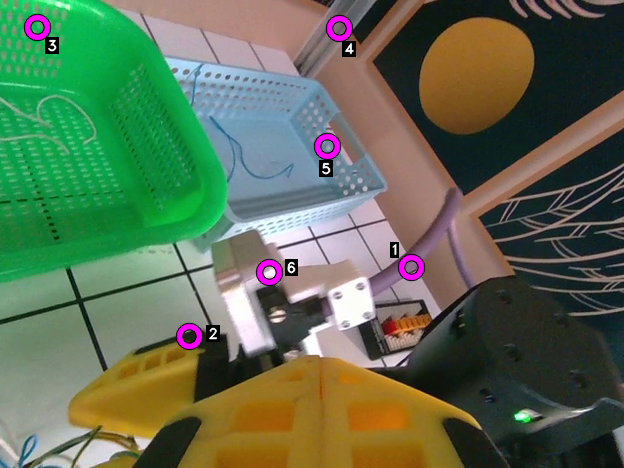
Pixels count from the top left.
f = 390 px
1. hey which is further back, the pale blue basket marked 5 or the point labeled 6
The pale blue basket marked 5
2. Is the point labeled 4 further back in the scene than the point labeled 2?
Yes
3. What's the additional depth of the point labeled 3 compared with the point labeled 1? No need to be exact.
19 centimetres
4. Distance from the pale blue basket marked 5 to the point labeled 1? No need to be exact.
48 centimetres
